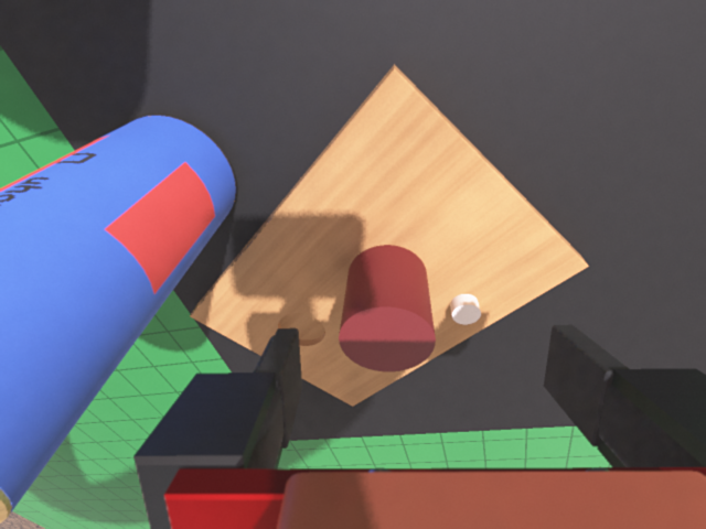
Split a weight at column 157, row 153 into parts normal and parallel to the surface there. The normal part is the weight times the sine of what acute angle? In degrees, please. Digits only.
0
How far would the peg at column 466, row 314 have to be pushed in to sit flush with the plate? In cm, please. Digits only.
0.8
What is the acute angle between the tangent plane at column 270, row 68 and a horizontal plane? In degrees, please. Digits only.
0
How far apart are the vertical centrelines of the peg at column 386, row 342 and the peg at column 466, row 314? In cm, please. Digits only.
4.3
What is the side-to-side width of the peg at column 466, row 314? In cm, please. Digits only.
1.4
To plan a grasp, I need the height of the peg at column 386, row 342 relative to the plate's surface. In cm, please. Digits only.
4.2
